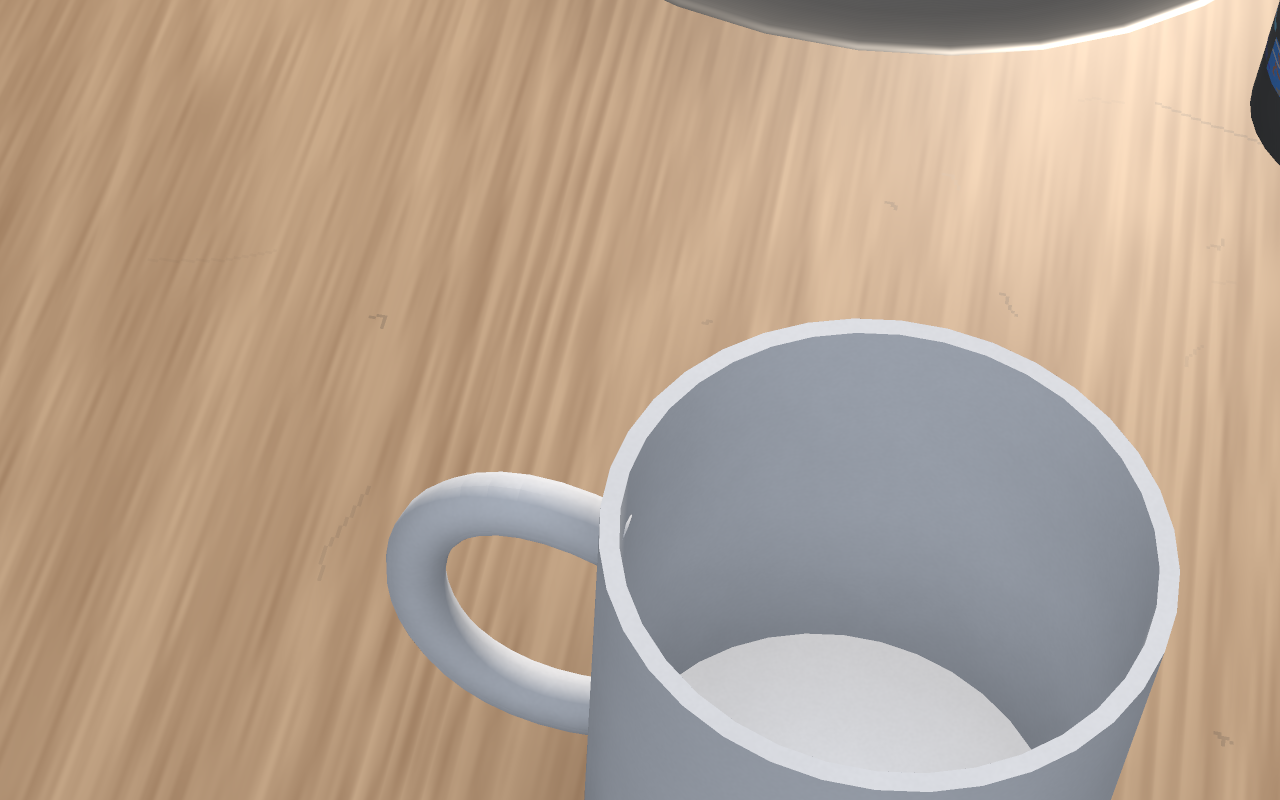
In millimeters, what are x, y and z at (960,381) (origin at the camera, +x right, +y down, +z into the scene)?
(51, -3, 413)

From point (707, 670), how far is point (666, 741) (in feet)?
0.308

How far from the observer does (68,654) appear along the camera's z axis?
469 mm

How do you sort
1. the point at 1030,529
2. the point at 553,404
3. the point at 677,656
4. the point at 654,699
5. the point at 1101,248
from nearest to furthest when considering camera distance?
the point at 654,699
the point at 1030,529
the point at 677,656
the point at 553,404
the point at 1101,248

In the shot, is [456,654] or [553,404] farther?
[553,404]

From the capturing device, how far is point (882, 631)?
0.471 meters

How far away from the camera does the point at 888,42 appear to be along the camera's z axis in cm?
54.9

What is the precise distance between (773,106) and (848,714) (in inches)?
6.23

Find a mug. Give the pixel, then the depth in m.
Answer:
[834, 579], 0.460 m

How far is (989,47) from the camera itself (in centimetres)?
54.9

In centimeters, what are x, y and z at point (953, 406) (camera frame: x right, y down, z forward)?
(5.1, 0.1, 41.8)

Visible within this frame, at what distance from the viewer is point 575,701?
43.7 cm

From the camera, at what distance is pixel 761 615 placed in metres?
0.466

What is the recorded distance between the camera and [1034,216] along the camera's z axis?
548 millimetres

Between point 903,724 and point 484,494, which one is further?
point 903,724

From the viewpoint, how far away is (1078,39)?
55.2cm

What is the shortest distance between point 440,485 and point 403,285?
0.128 meters

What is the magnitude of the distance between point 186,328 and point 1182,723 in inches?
8.20
